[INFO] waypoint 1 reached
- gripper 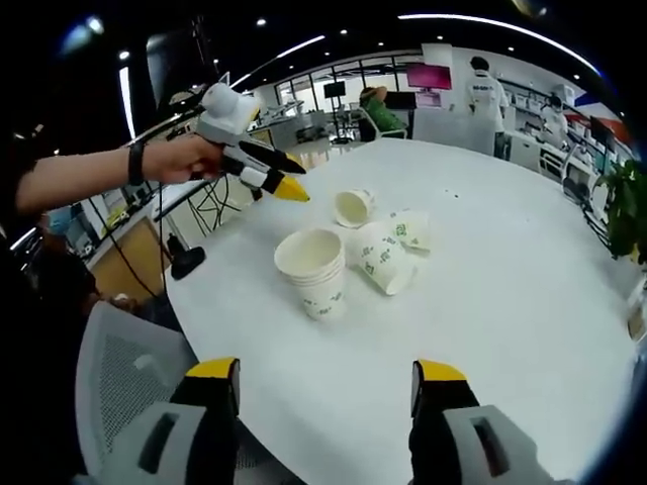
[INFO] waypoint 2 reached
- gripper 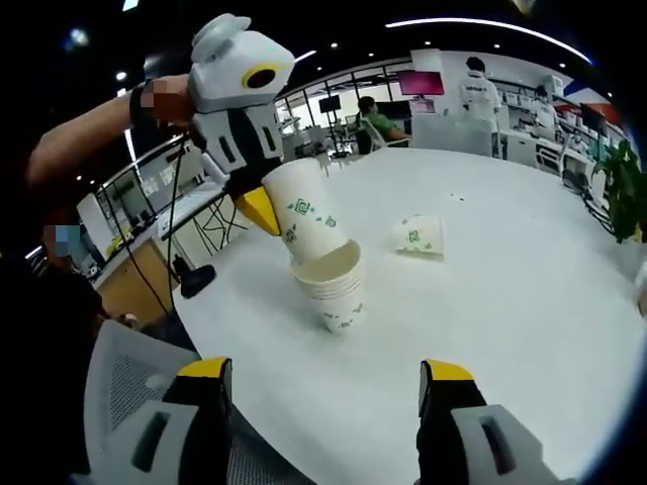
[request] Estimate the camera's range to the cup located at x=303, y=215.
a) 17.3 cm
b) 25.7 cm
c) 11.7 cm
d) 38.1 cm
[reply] a
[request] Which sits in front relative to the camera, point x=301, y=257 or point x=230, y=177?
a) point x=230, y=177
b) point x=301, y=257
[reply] a
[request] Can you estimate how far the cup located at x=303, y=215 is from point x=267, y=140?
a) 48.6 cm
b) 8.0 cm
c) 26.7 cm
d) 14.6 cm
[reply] b
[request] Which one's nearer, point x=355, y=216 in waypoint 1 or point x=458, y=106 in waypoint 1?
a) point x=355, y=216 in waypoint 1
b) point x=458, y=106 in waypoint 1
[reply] a
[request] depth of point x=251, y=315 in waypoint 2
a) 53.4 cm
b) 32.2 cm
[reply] b
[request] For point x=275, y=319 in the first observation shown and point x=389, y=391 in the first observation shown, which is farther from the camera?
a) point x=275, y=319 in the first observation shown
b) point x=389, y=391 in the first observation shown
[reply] a
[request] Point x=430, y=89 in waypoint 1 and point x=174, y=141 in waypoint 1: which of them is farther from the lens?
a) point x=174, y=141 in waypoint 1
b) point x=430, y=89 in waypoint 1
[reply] b
